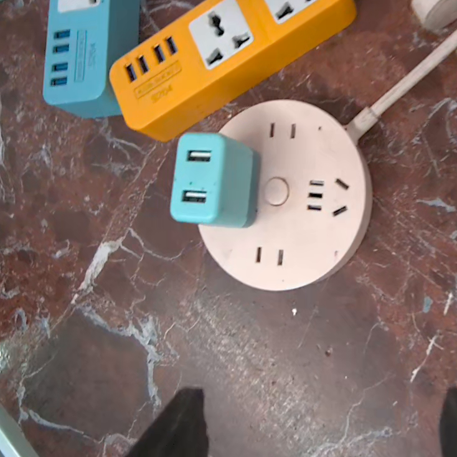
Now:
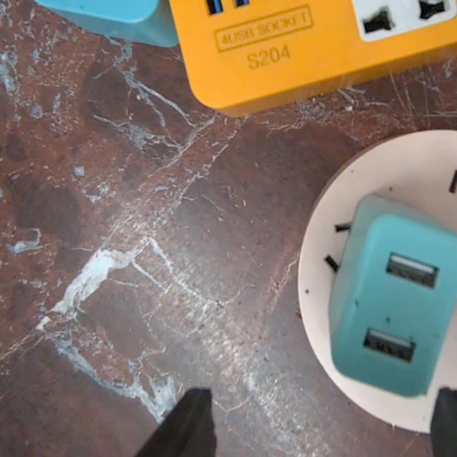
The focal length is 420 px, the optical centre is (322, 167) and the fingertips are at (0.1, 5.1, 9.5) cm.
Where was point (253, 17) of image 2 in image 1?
[151, 76]
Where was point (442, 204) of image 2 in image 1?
[267, 144]
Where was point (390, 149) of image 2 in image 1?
[231, 123]
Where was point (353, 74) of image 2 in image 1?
[213, 90]
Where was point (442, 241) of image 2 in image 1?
[213, 138]
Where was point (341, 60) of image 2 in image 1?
[199, 83]
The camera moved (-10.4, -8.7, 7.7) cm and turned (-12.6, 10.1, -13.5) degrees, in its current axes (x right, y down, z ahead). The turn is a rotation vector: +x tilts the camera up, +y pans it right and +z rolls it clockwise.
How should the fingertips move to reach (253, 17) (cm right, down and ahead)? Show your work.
Same point in image 1: (151, 76)
Lens distortion: small
With the camera's turn undone = (151, 76) rotated by (12.6, -10.1, 13.5) degrees = (80, -97)
Shift in x = 80 − 253 = -173 px
Pixels from centre = 80 − 322 = -242 px
Depth = (focal length × move right − pixels from centre × move ahead) / shift = (420 × (-10.4) − (-242) × 7.7) / (-173) = (-4368 − (-1863.4)) / (-173) = -2504.6 / (-173) = 14.5 cm
Right of the camera ≈ -2.4 cm
Down from the camera ≈ -4.8 cm
From the fingertips = (right, down, depth) − fingertips = (-2.4, -4.8, 14.5) − (0.1, 5.1, 9.5) = (-2.5, -9.9, 5.0) cm
Between the fingers? no
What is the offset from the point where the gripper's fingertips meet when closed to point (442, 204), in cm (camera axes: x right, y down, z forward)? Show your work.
Same point in image 1: (267, 144)
Lens distortion: small
With the camera's turn undone = (267, 144) rotated by (12.6, -10.1, 13.5) degrees = (205, 24)
Shift in x = 205 − 442 = -237 px
Pixels from centre = 205 − 322 = -117 px
Depth = (focal length × move right − pixels from centre × move ahead) / shift = (420 × (-10.4) − (-117) × 7.7) / (-237) = (-4368 − (-900.9)) / (-237) = -3467.1 / (-237) = 14.6 cm
Right of the camera = (x − centre x) × depth / focal length = (442 − 322) × 14.6 / 420 = 4.2 cm
Down from the camera = (y − centre y) × depth / focal length = (204 − 167) × 14.6 / 420 = 1.3 cm
From the fingertips = (right, down, depth) − fingertips = (4.2, 1.3, 14.6) − (0.1, 5.1, 9.5) = (4.1, -3.8, 5.1) cm
Between the fingers? no
